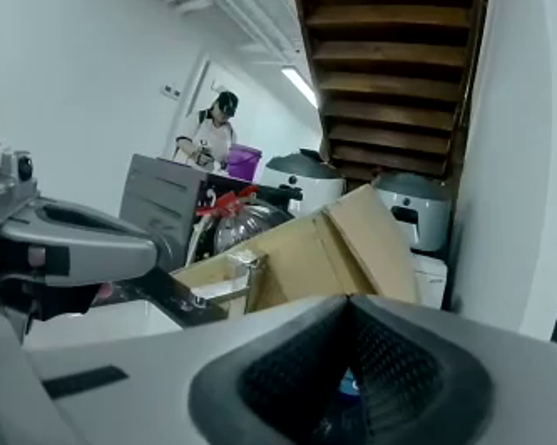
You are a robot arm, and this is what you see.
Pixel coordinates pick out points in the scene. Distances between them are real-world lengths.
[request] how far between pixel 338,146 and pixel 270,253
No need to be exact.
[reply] Measured in 3D, the distance from pixel 338,146 to pixel 270,253 is 7 feet.
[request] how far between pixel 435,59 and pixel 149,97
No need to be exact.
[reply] Measured in 3D, the distance from pixel 435,59 to pixel 149,97 is 8 feet.
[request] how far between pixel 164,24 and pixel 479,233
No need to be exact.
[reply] Measured in 3D, the distance from pixel 164,24 to pixel 479,233 is 10 feet.
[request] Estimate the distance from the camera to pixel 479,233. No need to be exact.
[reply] In this image, the depth of pixel 479,233 is roughly 3 feet.
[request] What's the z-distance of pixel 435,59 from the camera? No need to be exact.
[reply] In camera coordinates, pixel 435,59 has a depth of 4 feet.
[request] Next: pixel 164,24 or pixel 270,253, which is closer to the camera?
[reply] Weighing pixel 164,24 against pixel 270,253 for camera distance, the nearer is pixel 270,253.
